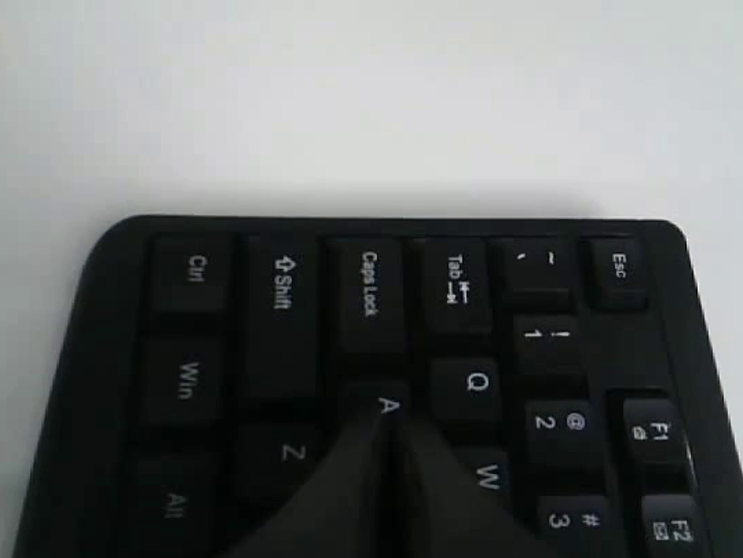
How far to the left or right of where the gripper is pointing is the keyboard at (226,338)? left by 3.4 cm
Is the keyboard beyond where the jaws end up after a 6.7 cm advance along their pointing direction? nope
